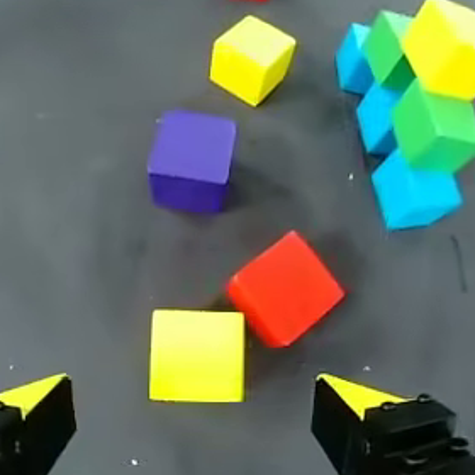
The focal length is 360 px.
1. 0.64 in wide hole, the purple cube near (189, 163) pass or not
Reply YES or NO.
NO.
